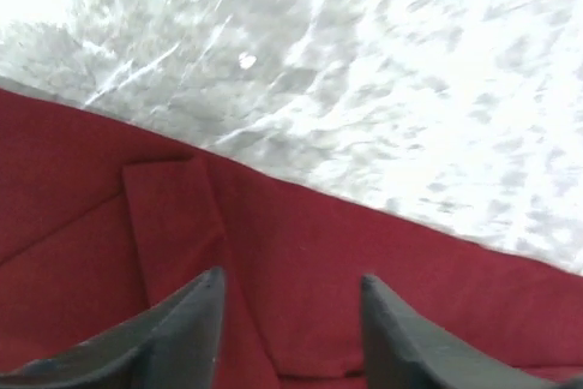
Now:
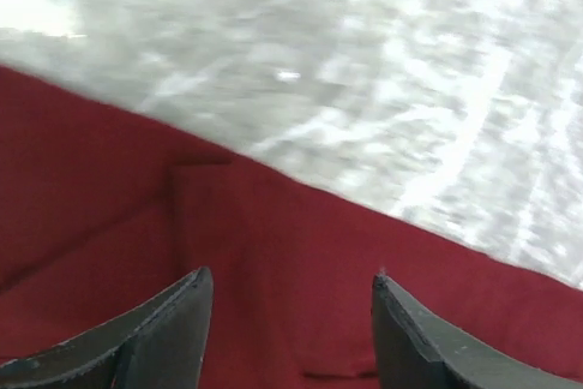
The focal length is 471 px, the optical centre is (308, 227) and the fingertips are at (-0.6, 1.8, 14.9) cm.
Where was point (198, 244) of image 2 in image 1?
[158, 246]
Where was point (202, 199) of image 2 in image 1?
[159, 199]
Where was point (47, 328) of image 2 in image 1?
out of view
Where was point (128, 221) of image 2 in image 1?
[77, 226]
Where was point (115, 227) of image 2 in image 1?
[61, 233]
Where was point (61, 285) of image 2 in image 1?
[4, 296]
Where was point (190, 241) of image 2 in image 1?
[148, 244]
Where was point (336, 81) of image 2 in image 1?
[304, 65]
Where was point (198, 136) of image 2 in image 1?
[151, 131]
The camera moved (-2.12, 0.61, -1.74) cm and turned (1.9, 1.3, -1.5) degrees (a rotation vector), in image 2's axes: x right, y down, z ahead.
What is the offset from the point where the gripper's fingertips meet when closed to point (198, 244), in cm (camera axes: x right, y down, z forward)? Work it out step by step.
Same point in image 1: (158, 246)
Lens distortion: small
Without the rotation = (158, 246) rotated by (-1.9, -1.3, 1.5) degrees = (145, 258)
Parallax in x = 145 - 198 = -53 px
Pixels from centre = 145 - 308 = -163 px
Depth = (focal length × move right - pixels from centre × move ahead) / parallax = (471 × (-2.12) - (-163) × (-1.74)) / (-53) = (-998.52 - 283.62) / (-53) = -1282.14 / (-53) = 24.2 cm
Right of the camera = (x - centre x) × depth / focal length = (198 - 308) × 24.2 / 471 = -5.7 cm
Down from the camera = (y - centre y) × depth / focal length = (244 - 227) × 24.2 / 471 = 0.9 cm
From the fingertips = (right, down, depth) - fingertips = (-5.7, 0.9, 24.2) - (-0.6, 1.8, 14.9) = (-5.1, -0.9, 9.3) cm
Between the fingers? no
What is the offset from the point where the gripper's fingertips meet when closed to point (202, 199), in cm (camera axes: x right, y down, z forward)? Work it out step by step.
Same point in image 1: (159, 199)
Lens distortion: small
Without the rotation = (159, 199) rotated by (-1.9, -1.3, 1.5) degrees = (148, 210)
Parallax in x = 148 - 202 = -54 px
Pixels from centre = 148 - 308 = -160 px
Depth = (focal length × move right - pixels from centre × move ahead) / parallax = (471 × (-2.12) - (-160) × (-1.74)) / (-54) = (-998.52 - 278.4) / (-54) = -1276.92 / (-54) = 23.6 cm
Right of the camera = (x - centre x) × depth / focal length = (202 - 308) × 23.6 / 471 = -5.3 cm
Down from the camera = (y - centre y) × depth / focal length = (199 - 227) × 23.6 / 471 = -1.4 cm
From the fingertips = (right, down, depth) - fingertips = (-5.3, -1.4, 23.6) - (-0.6, 1.8, 14.9) = (-4.7, -3.2, 8.7) cm
Between the fingers? no
